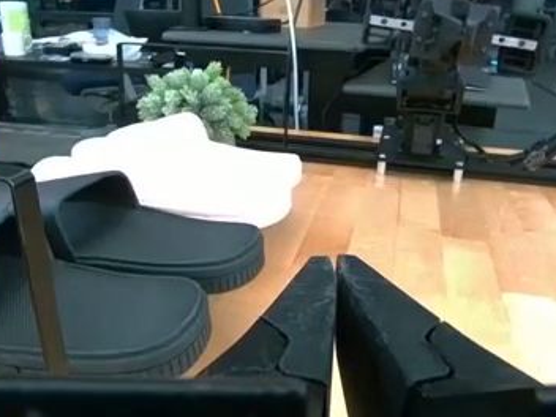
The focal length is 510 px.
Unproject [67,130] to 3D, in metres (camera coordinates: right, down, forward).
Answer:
(-1.504, -0.560, 3.652)

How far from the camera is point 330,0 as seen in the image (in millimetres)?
1373

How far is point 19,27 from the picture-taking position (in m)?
2.141

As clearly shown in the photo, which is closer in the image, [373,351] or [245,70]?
[373,351]

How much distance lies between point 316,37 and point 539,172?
1.988 feet

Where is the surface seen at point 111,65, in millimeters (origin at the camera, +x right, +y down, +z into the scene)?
(-670, -576, 2046)

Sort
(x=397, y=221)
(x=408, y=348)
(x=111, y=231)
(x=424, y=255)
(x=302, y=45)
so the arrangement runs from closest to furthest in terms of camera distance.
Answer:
(x=408, y=348) → (x=111, y=231) → (x=424, y=255) → (x=397, y=221) → (x=302, y=45)

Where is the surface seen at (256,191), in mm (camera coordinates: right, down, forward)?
(-19, -15, 470)

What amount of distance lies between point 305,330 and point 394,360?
0.042 feet

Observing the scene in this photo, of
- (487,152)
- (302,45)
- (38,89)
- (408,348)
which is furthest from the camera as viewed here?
(38,89)

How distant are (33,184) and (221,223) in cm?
22.2

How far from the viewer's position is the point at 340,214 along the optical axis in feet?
1.969

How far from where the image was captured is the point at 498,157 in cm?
74.8

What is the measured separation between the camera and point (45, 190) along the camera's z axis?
1.209 feet

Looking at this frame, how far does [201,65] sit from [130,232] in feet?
2.775

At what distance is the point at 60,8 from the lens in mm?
3440

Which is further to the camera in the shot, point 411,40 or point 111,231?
point 411,40

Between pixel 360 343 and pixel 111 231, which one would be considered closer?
pixel 360 343

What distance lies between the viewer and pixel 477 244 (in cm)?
53.5

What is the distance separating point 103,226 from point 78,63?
1.900 m

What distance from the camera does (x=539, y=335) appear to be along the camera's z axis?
39.6cm

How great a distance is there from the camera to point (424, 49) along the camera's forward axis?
1.717 feet

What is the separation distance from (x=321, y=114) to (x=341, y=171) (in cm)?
38.3
